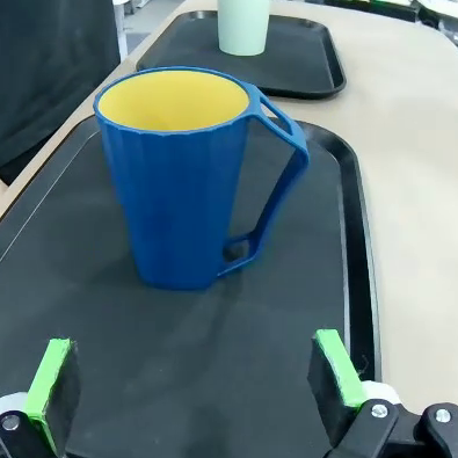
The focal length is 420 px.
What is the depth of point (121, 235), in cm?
29.4
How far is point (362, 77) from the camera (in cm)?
52.5
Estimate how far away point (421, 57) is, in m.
0.620
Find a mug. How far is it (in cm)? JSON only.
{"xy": [184, 176], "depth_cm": 19.0}
